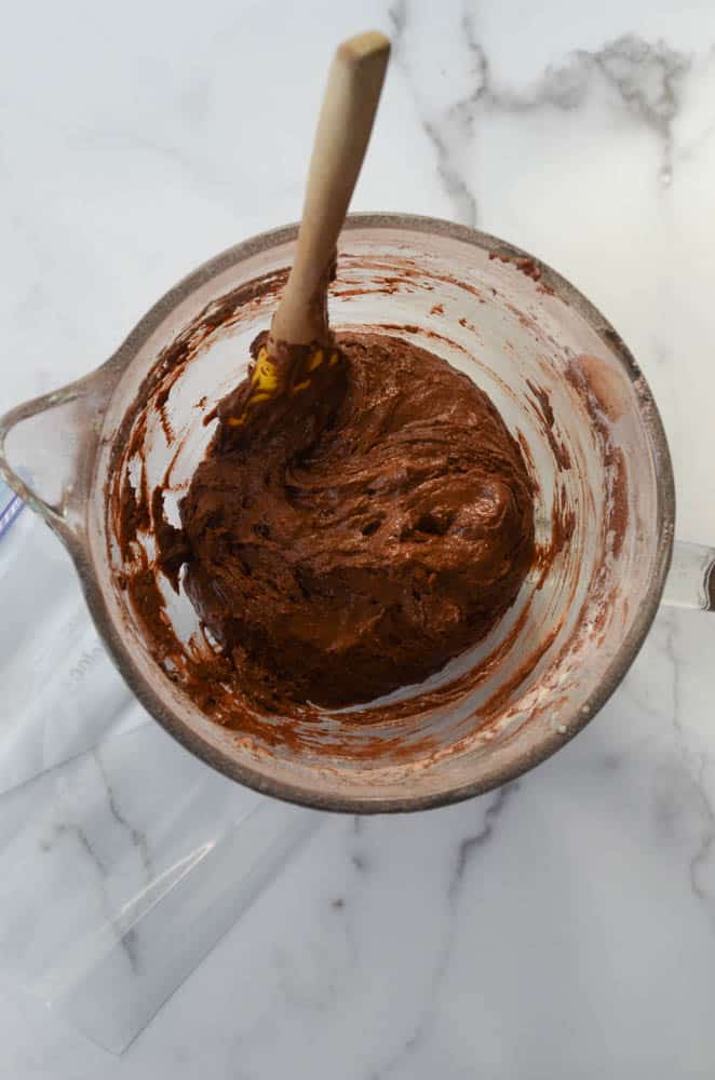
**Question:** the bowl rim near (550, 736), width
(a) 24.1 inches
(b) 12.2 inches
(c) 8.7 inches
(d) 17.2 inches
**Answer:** (c)

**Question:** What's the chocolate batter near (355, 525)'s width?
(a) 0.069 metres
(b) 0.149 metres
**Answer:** (b)

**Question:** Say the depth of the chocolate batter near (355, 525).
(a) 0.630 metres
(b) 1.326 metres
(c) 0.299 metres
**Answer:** (a)

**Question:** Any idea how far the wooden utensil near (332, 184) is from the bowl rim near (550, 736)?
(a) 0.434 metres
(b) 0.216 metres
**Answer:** (b)

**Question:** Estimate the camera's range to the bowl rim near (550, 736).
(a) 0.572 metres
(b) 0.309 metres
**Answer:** (a)

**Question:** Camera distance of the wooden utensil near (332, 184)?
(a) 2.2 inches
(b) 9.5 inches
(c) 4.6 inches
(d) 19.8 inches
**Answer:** (d)

